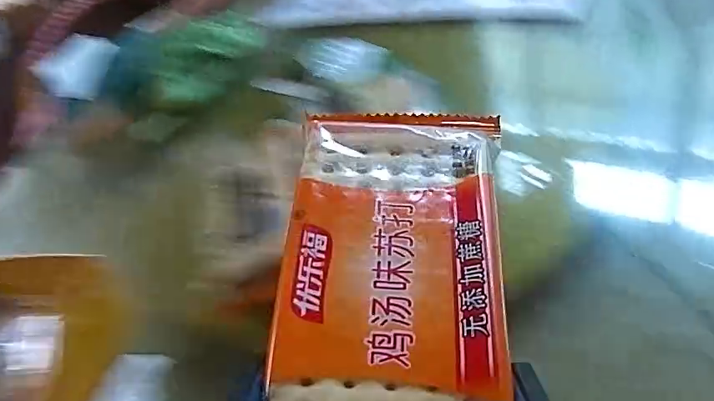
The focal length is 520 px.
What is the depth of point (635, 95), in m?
0.282
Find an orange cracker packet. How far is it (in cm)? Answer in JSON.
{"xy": [389, 372], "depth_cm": 10.0}
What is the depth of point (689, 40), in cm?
30.0
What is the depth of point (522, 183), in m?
0.260
